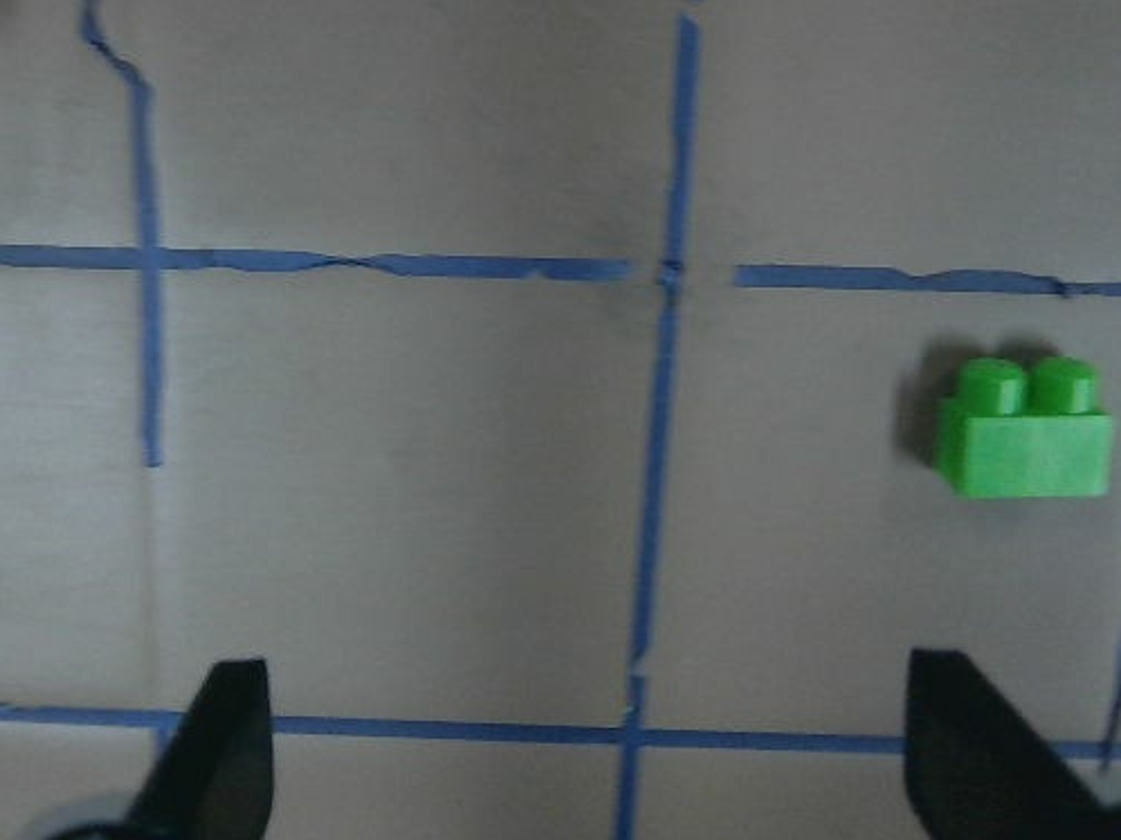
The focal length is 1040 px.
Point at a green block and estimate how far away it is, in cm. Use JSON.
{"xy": [1023, 436], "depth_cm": 45.7}
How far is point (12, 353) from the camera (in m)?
0.49
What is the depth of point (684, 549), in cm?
50.7
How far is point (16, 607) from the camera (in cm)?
52.3
